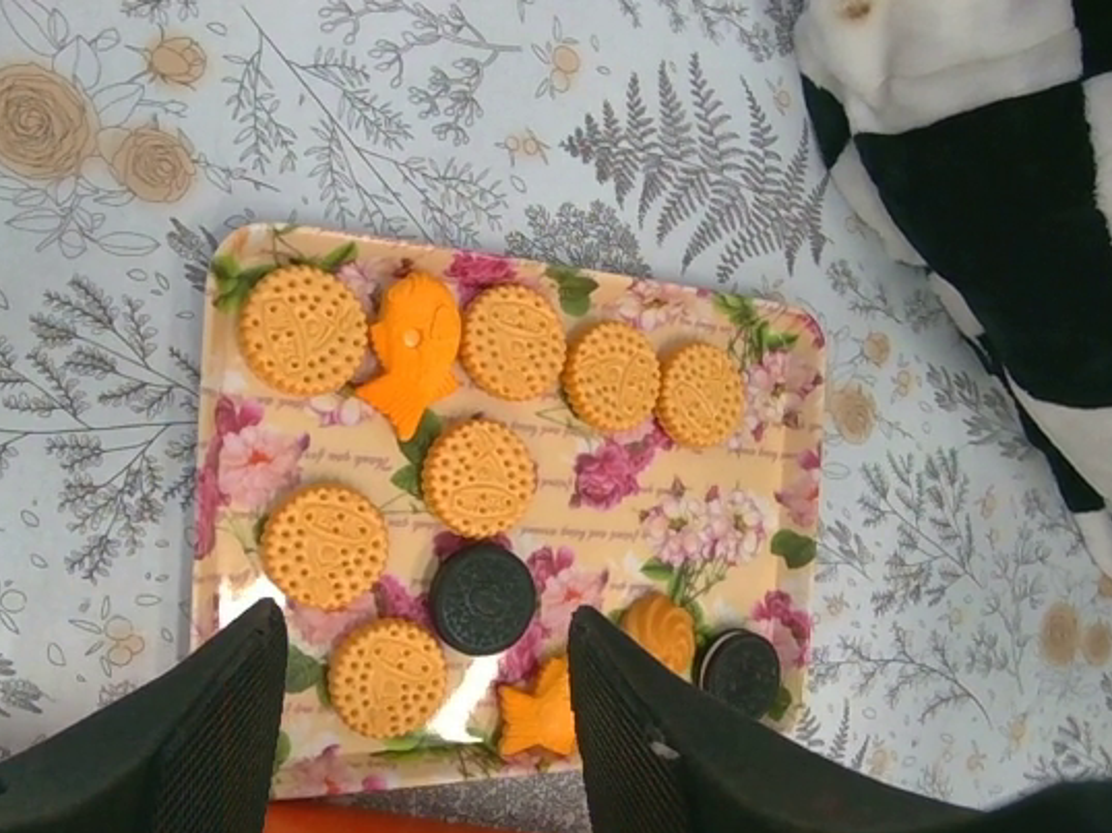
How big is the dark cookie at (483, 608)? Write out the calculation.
Physical size ~ 4.5 cm
Edge pixels: (483, 544), (483, 654)
Size in the image = 654 - 544 = 110 px
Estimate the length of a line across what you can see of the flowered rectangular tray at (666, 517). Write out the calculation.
Physical size ~ 21.4 cm
Edge pixels: (491, 775), (520, 262)
Size in the image = sqrt((520 - 491)**2 + (775 - 262)**2) = 514 px
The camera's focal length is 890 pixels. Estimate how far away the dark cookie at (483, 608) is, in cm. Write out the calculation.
Depth = focal length * physical size / size in the image = 890 * 4.5 / 110 = 36.4 cm
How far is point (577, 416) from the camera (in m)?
0.389
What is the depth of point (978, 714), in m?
0.517
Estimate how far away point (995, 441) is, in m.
0.511
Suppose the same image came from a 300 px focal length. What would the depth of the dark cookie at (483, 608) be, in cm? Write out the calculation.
Depth = focal length * physical size / size in the image = 300 * 4.5 / 110 = 12.3 cm
